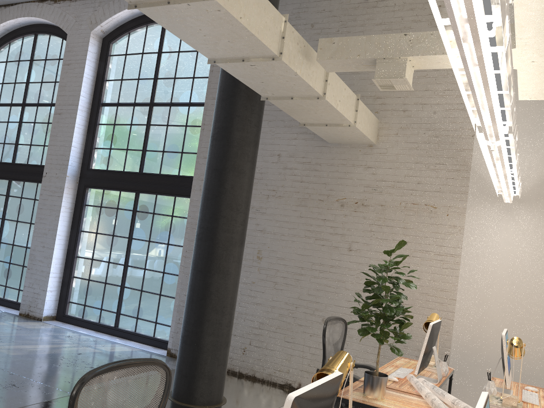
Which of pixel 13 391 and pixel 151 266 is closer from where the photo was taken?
pixel 13 391

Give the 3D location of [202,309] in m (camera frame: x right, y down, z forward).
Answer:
(-0.70, 1.05, 5.10)

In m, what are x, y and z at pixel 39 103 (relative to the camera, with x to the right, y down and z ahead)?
(-4.18, -1.81, 9.27)

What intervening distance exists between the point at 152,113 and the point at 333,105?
4.18 meters

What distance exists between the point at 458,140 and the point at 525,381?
257 centimetres

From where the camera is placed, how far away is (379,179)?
5.93m

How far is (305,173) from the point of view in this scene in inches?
250

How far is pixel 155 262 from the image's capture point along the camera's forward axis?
25.0ft

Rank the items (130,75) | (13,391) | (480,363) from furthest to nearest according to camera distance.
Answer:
(130,75), (480,363), (13,391)

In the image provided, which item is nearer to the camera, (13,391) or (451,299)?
(13,391)

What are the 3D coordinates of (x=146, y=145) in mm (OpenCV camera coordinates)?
(-1955, -905, 7996)

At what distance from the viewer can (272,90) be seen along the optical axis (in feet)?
14.6

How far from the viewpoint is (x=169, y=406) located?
193 inches

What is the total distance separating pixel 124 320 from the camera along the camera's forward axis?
7.74 meters

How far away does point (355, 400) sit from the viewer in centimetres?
327

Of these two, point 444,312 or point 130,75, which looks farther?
point 130,75

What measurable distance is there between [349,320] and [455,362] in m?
1.21

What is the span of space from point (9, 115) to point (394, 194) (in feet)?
24.6

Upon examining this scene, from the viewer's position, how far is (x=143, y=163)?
797 cm

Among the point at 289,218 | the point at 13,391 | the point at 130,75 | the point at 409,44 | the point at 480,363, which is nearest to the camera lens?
the point at 409,44

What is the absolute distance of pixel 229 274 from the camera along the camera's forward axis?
5.18 metres

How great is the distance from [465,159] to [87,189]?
5.89m

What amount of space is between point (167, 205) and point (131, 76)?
7.58 ft
